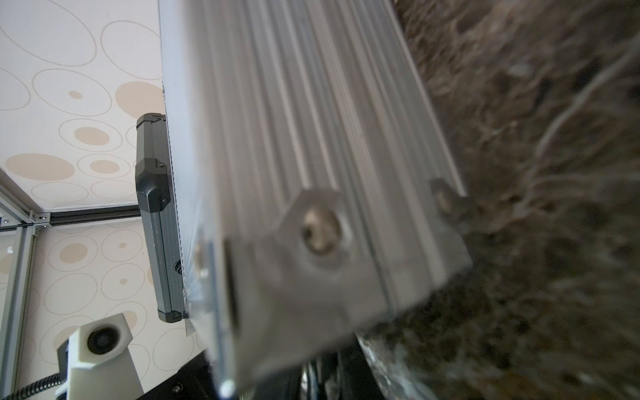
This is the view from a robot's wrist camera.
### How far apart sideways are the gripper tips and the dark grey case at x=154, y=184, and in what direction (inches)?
Left: 8.2 in.

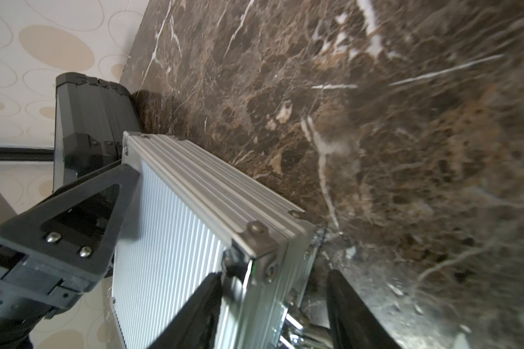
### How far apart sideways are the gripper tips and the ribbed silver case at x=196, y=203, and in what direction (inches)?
Left: 1.7 in.

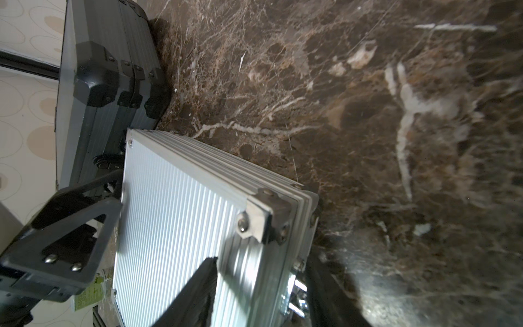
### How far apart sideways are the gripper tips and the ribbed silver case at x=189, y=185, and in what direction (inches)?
Left: 1.8 in.

